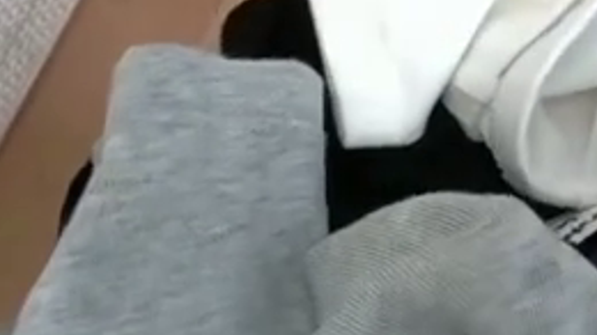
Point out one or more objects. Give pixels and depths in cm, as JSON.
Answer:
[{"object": "grey garment", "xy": [161, 333], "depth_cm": 12.5}]

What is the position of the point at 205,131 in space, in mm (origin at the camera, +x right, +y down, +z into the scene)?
(-16, -6, 139)

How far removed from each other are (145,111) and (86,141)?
97 mm

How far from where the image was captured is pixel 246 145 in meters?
0.141

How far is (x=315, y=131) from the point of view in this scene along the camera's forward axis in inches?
5.81

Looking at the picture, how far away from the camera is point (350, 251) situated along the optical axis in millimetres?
127

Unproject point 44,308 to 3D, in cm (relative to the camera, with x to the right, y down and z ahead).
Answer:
(-3.9, 2.3, 12.2)

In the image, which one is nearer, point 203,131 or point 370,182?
point 203,131

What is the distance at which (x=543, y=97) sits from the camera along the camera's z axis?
17.5cm

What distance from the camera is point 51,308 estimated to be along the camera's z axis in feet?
0.399

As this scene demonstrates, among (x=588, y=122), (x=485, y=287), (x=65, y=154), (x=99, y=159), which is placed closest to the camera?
(x=485, y=287)

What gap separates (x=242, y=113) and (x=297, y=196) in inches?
0.72

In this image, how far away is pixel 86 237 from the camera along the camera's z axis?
0.414 feet

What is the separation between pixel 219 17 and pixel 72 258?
4.87 inches

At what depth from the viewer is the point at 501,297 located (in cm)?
10.9

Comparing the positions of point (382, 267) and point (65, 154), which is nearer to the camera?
point (382, 267)

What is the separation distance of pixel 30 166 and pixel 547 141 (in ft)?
0.480

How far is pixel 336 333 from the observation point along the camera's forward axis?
122 mm
